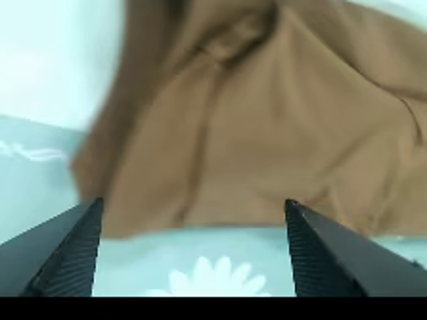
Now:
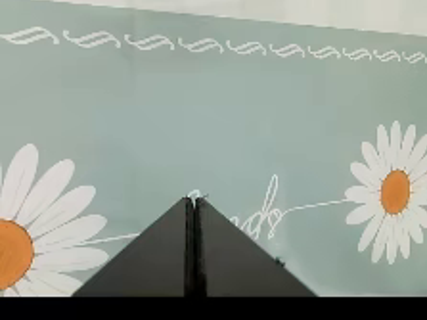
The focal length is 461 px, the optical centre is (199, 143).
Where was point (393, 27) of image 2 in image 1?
out of view
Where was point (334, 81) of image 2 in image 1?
out of view
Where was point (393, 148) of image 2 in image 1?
out of view
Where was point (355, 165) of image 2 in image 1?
out of view
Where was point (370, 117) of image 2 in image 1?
out of view
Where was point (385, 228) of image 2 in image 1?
out of view
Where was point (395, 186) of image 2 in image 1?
out of view
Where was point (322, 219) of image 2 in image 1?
out of view
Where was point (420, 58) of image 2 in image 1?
out of view
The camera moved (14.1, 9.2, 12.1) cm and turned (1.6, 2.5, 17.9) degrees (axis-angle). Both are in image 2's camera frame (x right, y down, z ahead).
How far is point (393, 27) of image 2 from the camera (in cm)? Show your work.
Match in image 1: out of view, so can't triangulate
Depth by eye ≈ 37.8 cm
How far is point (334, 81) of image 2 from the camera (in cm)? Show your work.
Match in image 1: out of view, so can't triangulate
Depth by eye ≈ 35.0 cm
